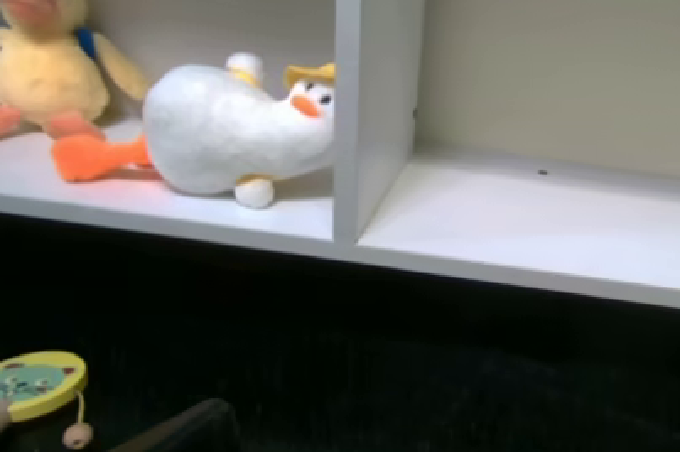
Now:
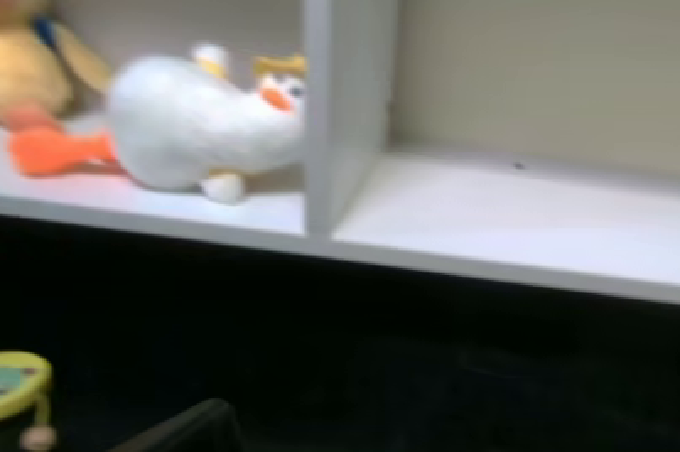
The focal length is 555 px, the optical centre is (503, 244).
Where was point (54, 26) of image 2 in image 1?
[95, 36]
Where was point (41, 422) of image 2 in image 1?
[80, 420]
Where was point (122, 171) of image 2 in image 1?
[158, 176]
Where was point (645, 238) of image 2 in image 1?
[671, 246]
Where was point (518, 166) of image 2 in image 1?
[543, 172]
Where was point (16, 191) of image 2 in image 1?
[57, 195]
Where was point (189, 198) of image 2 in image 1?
[222, 203]
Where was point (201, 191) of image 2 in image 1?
[233, 196]
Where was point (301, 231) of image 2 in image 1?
[329, 236]
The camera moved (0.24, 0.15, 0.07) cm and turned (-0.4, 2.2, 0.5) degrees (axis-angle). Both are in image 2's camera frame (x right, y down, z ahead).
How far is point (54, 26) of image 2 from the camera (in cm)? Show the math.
Same point in image 1: (95, 36)
Lens distortion: small
With the camera's turn undone = (95, 36) rotated by (0.4, -2.2, -0.5) degrees = (58, 29)
Shift in x = 58 - 54 = 4 px, too small to triangulate
Depth by eye ~ 38.2 cm
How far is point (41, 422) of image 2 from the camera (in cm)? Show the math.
Same point in image 1: (80, 420)
Lens distortion: small
With the camera's turn undone = (80, 420) rotated by (0.4, -2.2, -0.5) degrees = (48, 425)
Shift in x = 48 - 41 = 7 px, too small to triangulate
Depth by eye ~ 28.1 cm
